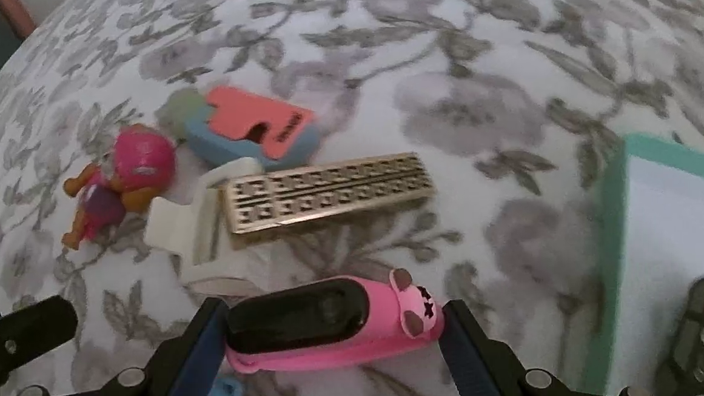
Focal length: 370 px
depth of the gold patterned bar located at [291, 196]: 13 cm
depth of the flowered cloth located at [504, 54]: 18 cm
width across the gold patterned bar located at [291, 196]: 2 cm
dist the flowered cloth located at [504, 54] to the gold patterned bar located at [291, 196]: 15 cm
